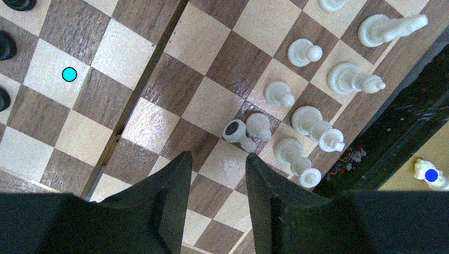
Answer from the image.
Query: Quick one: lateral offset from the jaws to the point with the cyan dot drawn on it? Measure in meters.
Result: I'd say 0.09 meters to the left.
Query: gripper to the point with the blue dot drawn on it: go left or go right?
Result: That's right.
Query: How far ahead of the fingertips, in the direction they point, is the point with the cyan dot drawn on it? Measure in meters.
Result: Around 0.03 meters to go.
